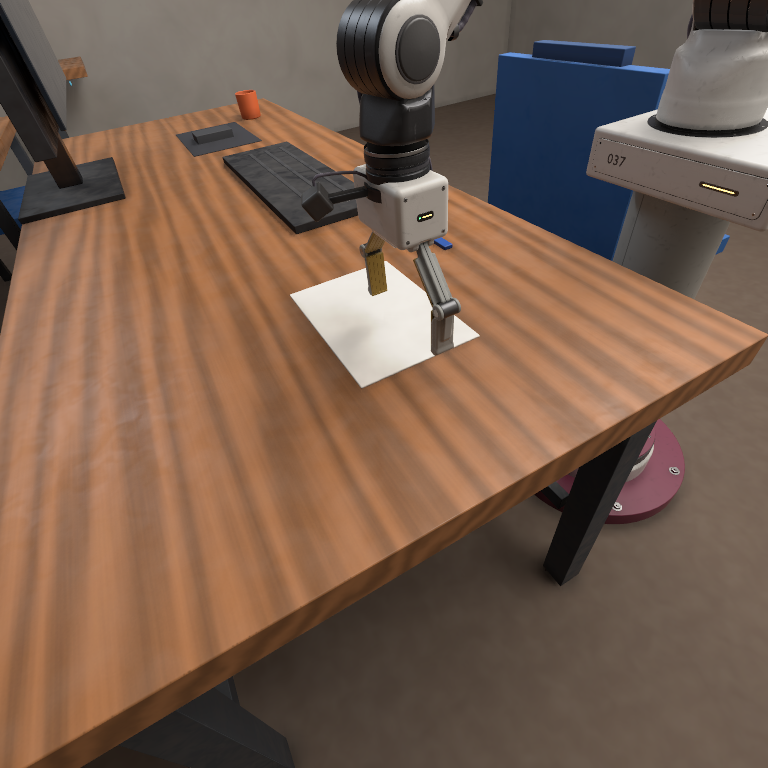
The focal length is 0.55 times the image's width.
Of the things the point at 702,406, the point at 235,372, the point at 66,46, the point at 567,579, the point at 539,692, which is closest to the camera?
the point at 235,372

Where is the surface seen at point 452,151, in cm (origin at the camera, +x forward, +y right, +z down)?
(350.2, 54.7, -185.8)

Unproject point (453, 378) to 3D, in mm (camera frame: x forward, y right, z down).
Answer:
(536, 85, -7)

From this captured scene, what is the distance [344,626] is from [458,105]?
5047 millimetres

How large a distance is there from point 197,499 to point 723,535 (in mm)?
1267

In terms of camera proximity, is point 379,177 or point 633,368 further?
point 633,368

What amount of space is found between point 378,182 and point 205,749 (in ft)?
2.34

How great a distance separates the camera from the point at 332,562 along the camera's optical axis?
382 millimetres

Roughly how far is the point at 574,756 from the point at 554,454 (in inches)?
30.18

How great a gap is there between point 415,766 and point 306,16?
4.72 meters

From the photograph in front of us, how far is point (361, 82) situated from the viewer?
1.227 feet

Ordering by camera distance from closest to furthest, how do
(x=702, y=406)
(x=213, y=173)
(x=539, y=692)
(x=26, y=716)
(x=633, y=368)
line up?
(x=26, y=716), (x=633, y=368), (x=539, y=692), (x=213, y=173), (x=702, y=406)

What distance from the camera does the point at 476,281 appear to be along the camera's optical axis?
691 mm

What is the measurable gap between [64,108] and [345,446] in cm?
103.1

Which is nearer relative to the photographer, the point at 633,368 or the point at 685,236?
the point at 633,368

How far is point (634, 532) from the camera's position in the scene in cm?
113.2

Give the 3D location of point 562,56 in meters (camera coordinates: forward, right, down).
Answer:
(1.002, 0.408, -0.749)

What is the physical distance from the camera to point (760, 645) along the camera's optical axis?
0.93 metres

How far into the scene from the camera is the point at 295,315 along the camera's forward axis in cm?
66.6

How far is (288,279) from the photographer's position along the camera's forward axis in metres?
0.75

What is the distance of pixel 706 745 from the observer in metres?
0.82

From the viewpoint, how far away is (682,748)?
82.5cm

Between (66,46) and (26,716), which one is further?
(66,46)
